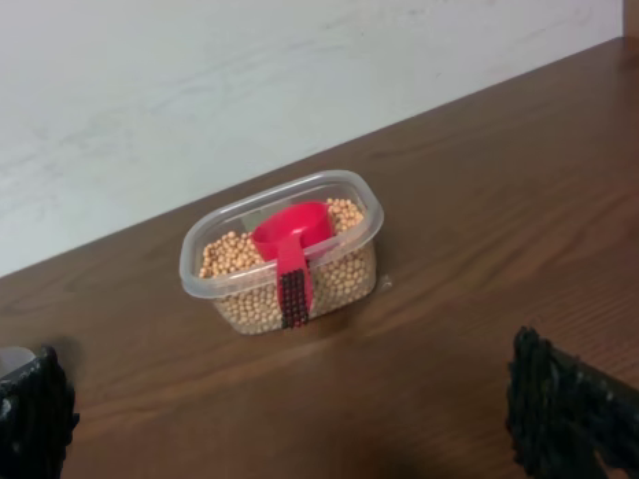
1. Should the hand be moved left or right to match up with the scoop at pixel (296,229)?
Right
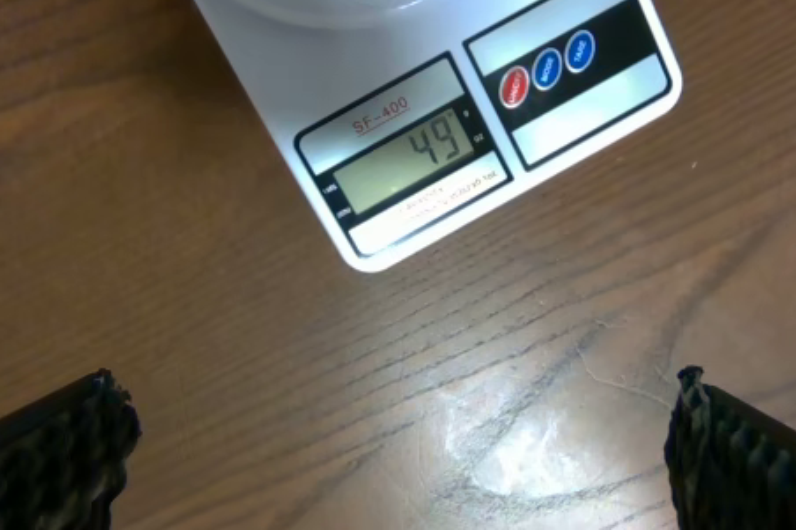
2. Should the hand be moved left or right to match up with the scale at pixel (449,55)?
Right
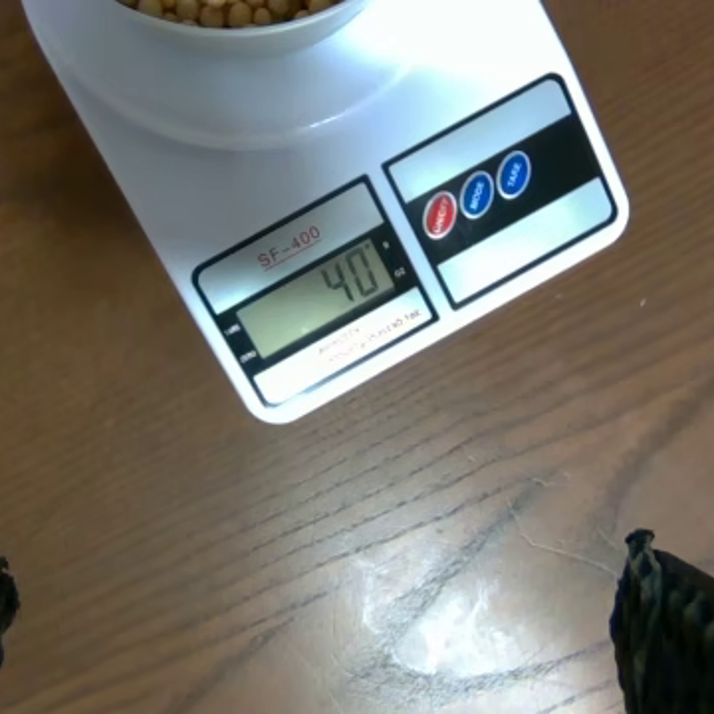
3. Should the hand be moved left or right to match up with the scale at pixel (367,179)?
Right
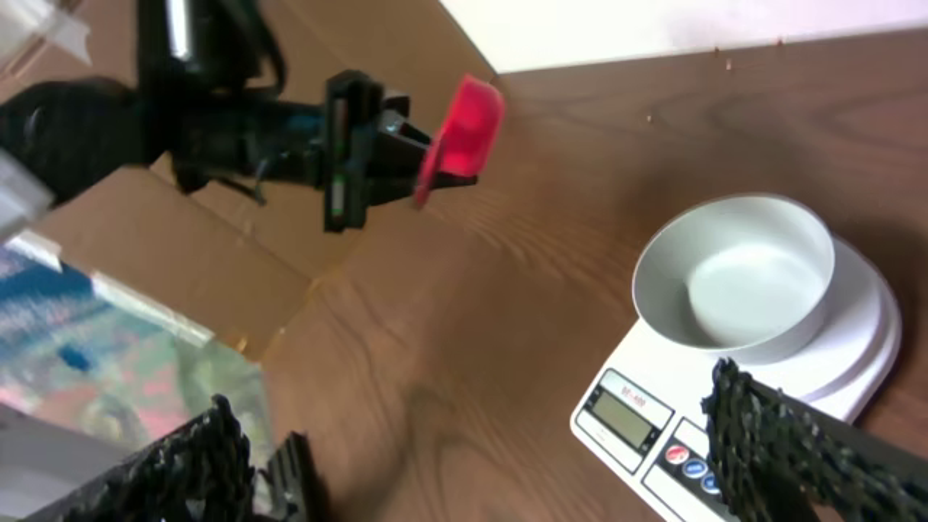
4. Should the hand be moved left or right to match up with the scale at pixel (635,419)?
Right
